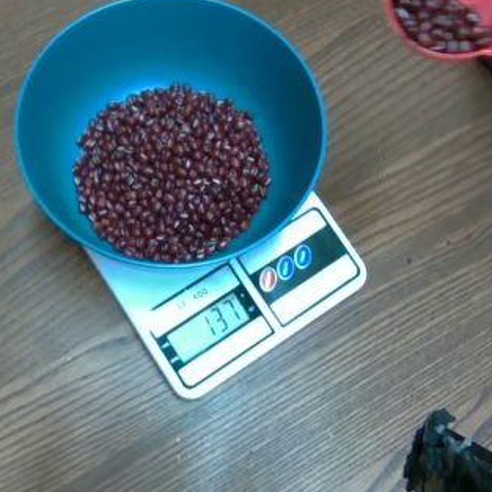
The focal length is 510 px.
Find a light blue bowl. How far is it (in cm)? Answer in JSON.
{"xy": [157, 40], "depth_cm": 32.1}
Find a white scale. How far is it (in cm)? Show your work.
Position in the image: (212, 315)
Edge pixels: (137, 329), (326, 211)
Size in the image = sqrt((326 - 137)**2 + (329 - 211)**2) = 223 px
Physical size ~ 15.1 cm
Distance = focal length * physical size / size in the image = 510 * 15.1 / 223 = 34.5 cm
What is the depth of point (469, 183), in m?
0.38
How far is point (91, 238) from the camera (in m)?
0.31
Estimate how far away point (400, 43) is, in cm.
41.7
